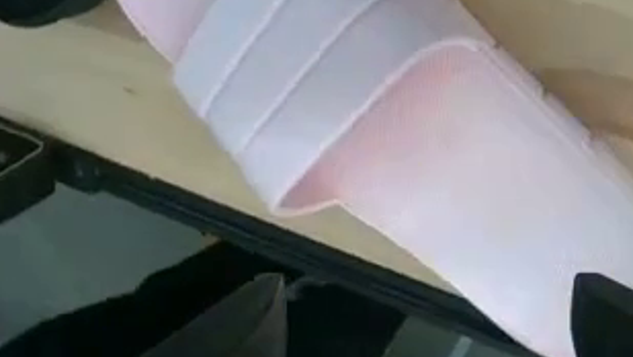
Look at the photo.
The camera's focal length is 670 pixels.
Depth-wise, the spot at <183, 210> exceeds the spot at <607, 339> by 0.256 m.
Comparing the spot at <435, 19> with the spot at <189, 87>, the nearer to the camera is the spot at <435, 19>.
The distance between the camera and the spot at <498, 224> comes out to 0.258 m.
